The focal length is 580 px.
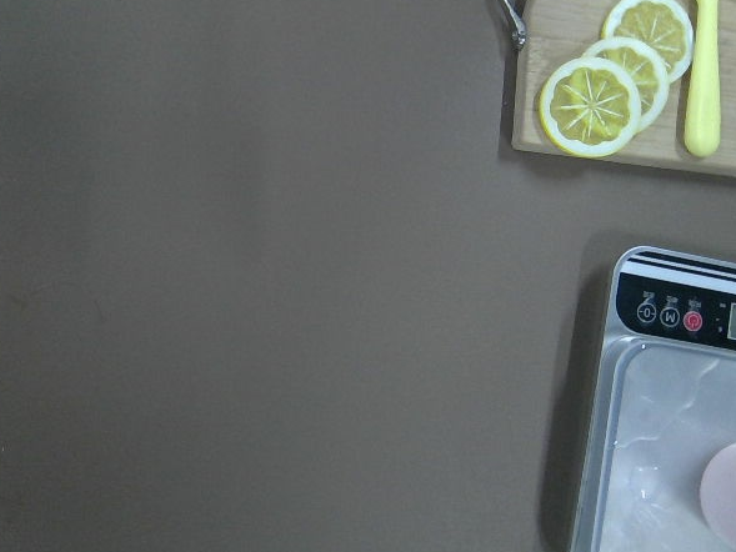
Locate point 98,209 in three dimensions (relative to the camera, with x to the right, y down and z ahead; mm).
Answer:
(-152, -38, 326)

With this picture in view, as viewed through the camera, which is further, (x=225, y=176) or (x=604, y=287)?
(x=604, y=287)

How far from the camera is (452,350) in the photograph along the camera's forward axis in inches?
13.63

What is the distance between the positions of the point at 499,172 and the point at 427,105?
0.194 ft

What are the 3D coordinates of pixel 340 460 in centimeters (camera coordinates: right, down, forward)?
(-1.6, 10.7, 33.7)

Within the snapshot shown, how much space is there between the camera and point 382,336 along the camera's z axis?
0.342m

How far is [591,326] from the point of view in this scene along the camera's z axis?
1.169 ft

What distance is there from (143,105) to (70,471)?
20.9 centimetres

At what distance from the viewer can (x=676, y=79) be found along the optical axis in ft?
1.141

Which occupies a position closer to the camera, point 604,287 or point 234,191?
point 234,191

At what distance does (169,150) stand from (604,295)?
10.57 inches

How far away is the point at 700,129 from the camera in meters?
0.342

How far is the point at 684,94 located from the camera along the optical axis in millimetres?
349

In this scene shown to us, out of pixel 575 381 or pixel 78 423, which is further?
pixel 575 381

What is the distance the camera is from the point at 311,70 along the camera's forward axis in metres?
0.342

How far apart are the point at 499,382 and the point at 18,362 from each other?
0.274 m

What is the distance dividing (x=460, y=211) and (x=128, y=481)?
24.5 cm

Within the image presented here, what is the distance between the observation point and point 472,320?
0.348m

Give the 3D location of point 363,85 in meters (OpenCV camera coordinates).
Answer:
(-0.003, -0.113, 0.345)

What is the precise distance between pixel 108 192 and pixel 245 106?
0.092 m

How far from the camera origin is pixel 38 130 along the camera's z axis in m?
0.323
